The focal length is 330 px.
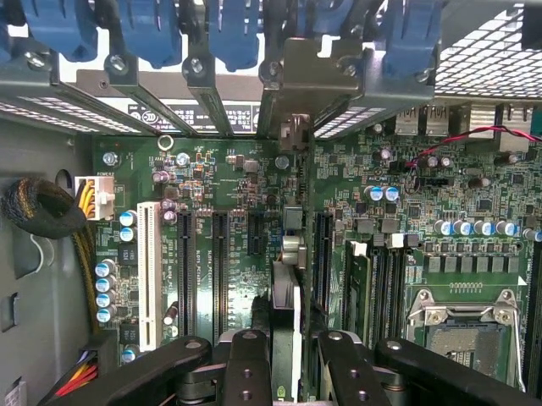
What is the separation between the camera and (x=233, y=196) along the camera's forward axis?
201mm

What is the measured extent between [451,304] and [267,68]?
0.652ft

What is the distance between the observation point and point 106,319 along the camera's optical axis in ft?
0.638

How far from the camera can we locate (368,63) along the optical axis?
8.9cm

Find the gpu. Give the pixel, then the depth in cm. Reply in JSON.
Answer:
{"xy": [287, 315], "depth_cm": 12.7}

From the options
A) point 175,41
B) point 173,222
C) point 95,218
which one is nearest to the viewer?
point 175,41

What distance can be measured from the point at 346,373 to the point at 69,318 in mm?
167

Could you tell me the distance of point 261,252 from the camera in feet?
0.661

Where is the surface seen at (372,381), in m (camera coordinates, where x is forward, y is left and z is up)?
(0.076, -0.024, -0.041)

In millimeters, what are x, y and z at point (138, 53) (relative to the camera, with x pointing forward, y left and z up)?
(78, 31, 36)

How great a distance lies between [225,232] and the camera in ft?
0.659

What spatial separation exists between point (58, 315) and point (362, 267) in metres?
0.165

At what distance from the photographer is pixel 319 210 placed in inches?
8.02

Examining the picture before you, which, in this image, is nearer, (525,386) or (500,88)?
(500,88)

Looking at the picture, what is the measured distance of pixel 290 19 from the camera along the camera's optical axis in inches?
3.24

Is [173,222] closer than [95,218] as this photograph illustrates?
No

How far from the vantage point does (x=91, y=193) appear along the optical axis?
172mm

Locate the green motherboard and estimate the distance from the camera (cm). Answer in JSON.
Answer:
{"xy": [229, 178], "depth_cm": 20.0}

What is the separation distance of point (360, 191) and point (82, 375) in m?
0.184
